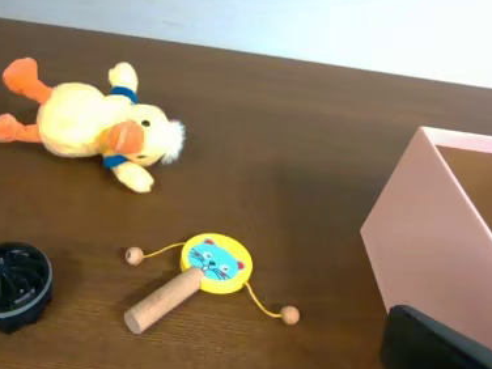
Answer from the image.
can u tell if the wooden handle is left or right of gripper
Left.
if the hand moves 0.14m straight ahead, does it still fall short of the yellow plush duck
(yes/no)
Yes.
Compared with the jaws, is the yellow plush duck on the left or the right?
Left.
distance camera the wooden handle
0.251m.
